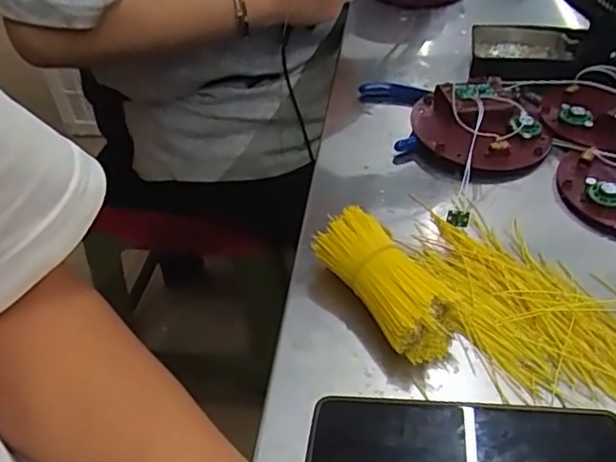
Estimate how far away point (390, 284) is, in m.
0.35
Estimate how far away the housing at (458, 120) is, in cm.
50.7
